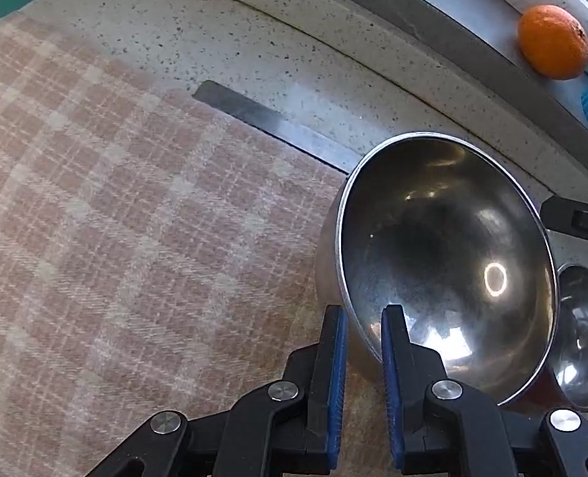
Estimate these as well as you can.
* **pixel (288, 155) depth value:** 24 centimeters
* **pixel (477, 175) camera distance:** 20 centimeters
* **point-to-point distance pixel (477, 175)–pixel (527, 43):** 18 centimeters
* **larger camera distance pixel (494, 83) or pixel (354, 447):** pixel (494, 83)
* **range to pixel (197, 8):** 29 centimeters
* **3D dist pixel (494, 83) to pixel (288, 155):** 21 centimeters
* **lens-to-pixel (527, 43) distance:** 26 centimeters
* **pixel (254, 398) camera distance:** 8 centimeters
